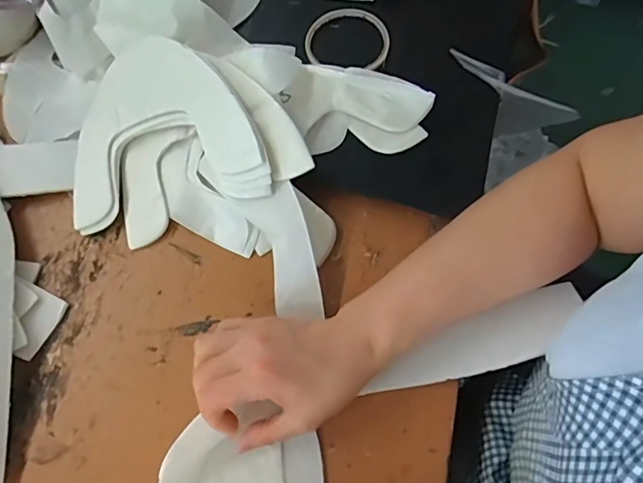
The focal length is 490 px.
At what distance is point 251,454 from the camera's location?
37.4 cm

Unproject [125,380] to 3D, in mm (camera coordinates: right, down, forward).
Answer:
(-163, 116, 406)

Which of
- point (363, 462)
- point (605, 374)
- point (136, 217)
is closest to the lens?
point (605, 374)

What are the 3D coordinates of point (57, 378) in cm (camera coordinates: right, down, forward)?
(-22.2, 11.5, 40.8)

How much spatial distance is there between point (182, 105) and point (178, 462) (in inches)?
11.86

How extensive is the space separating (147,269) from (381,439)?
0.817 feet

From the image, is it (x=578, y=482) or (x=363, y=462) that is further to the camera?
(x=363, y=462)

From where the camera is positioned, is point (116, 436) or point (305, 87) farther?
point (305, 87)

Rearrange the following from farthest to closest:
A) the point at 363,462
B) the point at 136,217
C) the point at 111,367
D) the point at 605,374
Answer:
the point at 136,217 → the point at 111,367 → the point at 363,462 → the point at 605,374

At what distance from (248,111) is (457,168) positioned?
218 millimetres

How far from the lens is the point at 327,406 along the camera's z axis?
1.138ft

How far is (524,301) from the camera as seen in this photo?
394 mm

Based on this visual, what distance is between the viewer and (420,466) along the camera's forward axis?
37.0cm

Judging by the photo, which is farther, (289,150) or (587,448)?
(289,150)

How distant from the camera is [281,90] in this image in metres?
0.454

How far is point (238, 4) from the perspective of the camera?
0.542 m

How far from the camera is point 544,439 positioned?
0.313 metres

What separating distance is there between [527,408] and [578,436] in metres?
0.107

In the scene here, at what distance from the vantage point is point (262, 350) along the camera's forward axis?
33.8 centimetres

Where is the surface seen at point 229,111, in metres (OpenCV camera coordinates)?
(-0.081, -0.114, 0.431)

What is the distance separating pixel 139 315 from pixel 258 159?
0.559 feet

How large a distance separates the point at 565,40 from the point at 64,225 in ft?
4.740

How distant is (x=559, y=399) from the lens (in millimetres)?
287
